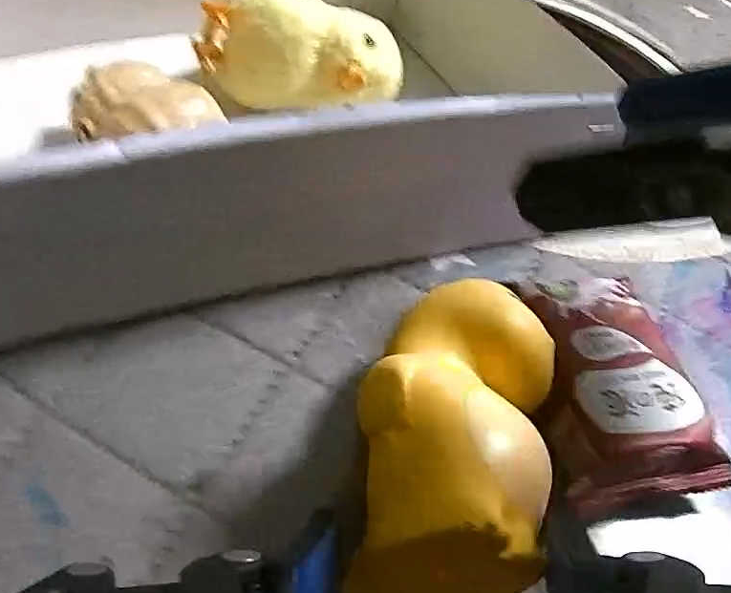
Is it the case that the yellow duck @ (454, 443) is closer to the camera than the dark red packet @ (625, 408)? (yes/no)
Yes.
What's the spatial distance between pixel (164, 201) and pixel (107, 412)? Round it. Say it as you would aloud.
Seven centimetres.
what is distance between the yellow duck @ (454, 443) and pixel (497, 211)
Round it. Say it as you would aloud.
Twelve centimetres.
Can you tell me which is farther away, the white box @ (142, 234) or pixel (688, 2)?
Pixel (688, 2).
How far back from the lens is pixel (75, 73)? Round it. Say it as you would aloud.
Thirty-one centimetres.
